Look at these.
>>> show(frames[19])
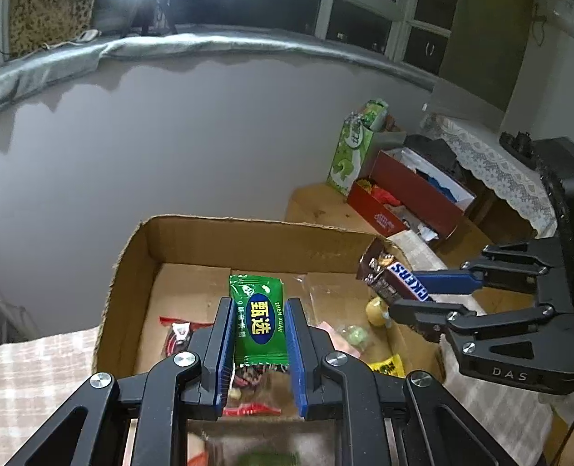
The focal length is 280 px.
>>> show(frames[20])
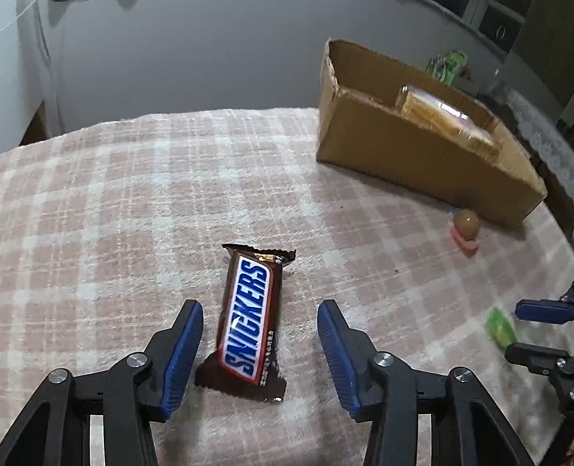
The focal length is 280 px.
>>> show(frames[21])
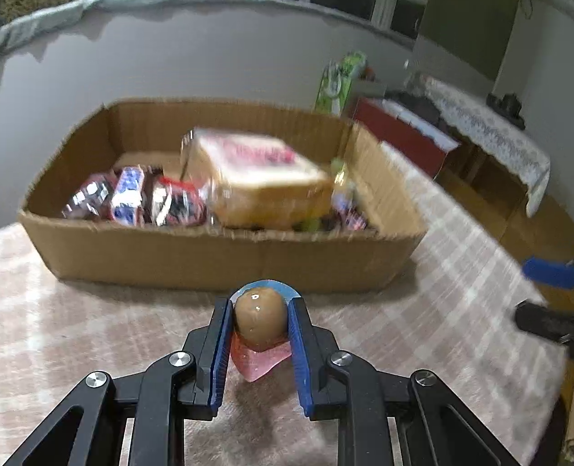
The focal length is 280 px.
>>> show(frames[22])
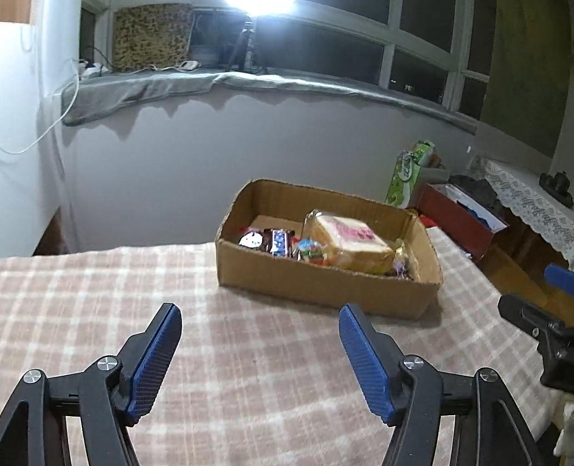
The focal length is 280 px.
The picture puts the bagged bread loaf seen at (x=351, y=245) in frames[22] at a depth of 31 cm.
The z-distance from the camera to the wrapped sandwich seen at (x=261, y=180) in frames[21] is 17 cm.
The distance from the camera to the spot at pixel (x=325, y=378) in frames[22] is 23 cm.
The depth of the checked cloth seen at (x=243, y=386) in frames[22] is 22 cm.
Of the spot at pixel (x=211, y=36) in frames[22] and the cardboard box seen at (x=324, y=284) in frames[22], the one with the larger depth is the spot at pixel (x=211, y=36) in frames[22].
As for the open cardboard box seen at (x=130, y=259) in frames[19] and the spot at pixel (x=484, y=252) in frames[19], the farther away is the open cardboard box seen at (x=130, y=259) in frames[19].
